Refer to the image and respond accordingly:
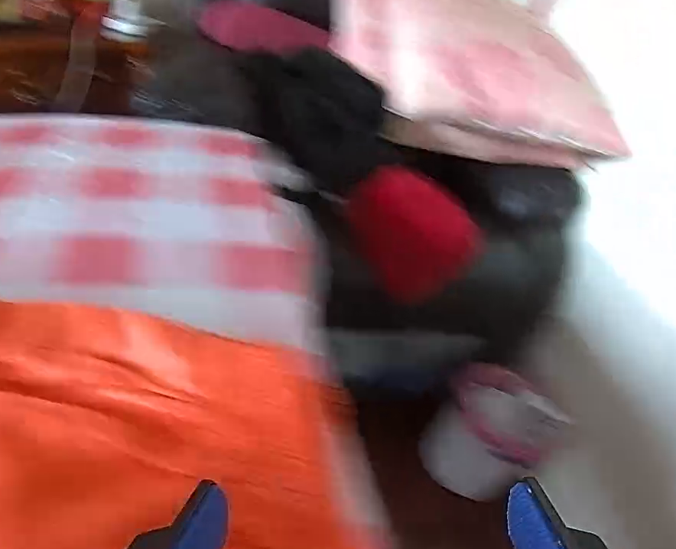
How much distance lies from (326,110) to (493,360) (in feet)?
2.124

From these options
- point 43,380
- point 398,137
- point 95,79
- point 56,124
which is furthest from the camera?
point 95,79

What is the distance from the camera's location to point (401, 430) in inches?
39.79

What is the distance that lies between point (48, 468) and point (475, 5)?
968 millimetres

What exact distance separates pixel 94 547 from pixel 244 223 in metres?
0.277

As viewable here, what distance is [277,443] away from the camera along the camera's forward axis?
0.196 metres

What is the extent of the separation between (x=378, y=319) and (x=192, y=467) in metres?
0.660

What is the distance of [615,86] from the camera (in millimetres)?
876

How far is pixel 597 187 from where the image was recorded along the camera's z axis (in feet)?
2.998

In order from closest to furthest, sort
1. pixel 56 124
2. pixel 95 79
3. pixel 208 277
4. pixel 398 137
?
1. pixel 208 277
2. pixel 56 124
3. pixel 398 137
4. pixel 95 79

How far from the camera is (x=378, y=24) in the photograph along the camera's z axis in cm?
86.3

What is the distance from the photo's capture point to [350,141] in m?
0.714

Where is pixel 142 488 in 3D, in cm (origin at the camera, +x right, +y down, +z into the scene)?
(-8.4, 8.5, 17.2)

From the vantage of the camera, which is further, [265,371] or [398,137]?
[398,137]

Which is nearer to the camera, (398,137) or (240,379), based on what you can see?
(240,379)

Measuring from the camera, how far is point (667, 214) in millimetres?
758

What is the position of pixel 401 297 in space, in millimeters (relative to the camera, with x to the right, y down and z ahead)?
(101, 36, 757)

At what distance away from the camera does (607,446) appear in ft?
2.652

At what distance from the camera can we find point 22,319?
0.668ft

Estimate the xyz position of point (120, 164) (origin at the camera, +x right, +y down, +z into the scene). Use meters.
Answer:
(-0.203, -0.111, 0.406)

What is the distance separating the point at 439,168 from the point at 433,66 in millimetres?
250

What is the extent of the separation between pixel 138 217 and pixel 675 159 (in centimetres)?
92.0

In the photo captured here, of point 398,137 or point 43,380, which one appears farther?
point 398,137
